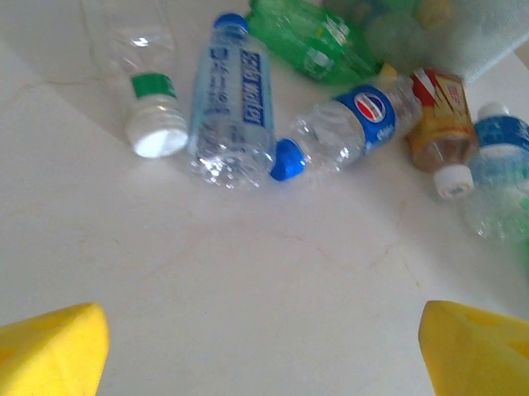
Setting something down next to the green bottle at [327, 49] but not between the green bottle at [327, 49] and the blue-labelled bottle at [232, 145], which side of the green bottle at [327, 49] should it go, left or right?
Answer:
right
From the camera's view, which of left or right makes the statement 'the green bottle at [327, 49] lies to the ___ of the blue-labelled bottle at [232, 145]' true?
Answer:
right
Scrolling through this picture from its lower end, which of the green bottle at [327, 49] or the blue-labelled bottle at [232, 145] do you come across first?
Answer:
the blue-labelled bottle
